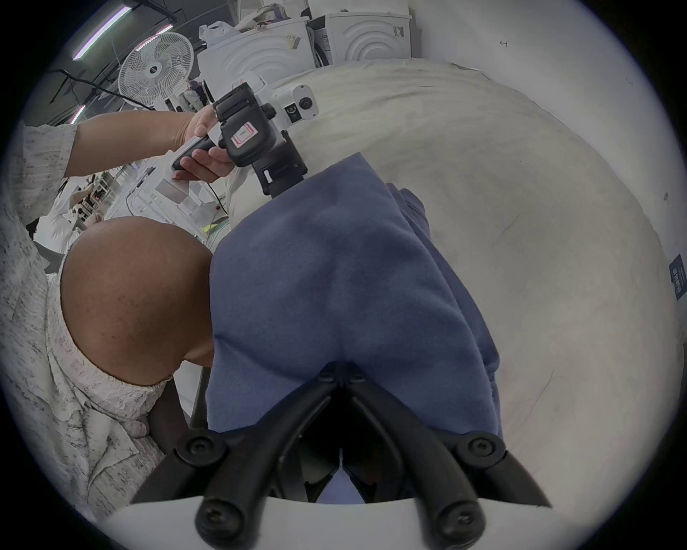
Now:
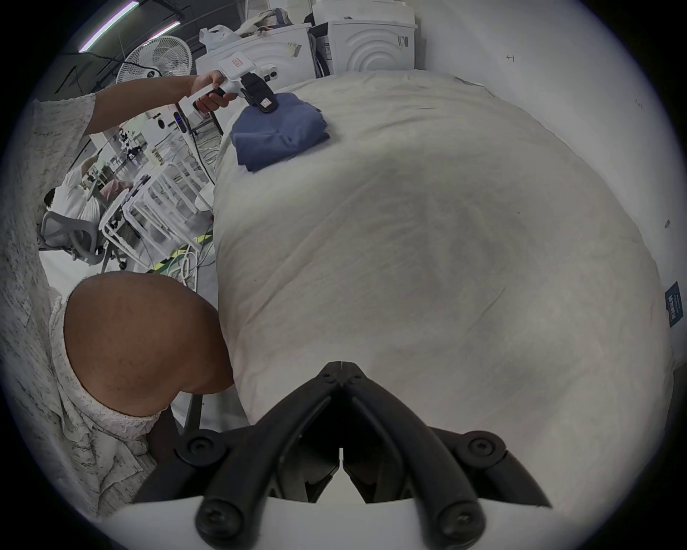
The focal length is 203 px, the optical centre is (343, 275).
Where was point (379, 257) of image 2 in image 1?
[399, 186]
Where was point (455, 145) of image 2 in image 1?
[455, 113]
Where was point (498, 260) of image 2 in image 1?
[506, 193]
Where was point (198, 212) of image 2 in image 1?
[203, 204]
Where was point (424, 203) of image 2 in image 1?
[433, 150]
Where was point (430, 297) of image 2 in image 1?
[451, 216]
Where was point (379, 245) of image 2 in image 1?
[396, 178]
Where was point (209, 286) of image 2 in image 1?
hidden
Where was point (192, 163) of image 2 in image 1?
hidden
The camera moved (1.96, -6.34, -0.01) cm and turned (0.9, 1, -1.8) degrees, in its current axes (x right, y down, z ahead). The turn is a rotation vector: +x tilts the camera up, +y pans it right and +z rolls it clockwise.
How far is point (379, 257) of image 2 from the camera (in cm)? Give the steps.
In image 1: (399, 186)
Lens distortion: too large to triangulate
Depth by eye ≈ 17.9 cm
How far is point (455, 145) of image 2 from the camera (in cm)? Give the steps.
In image 1: (455, 113)
Lens distortion: too large to triangulate
Depth by eye ≈ 25.3 cm
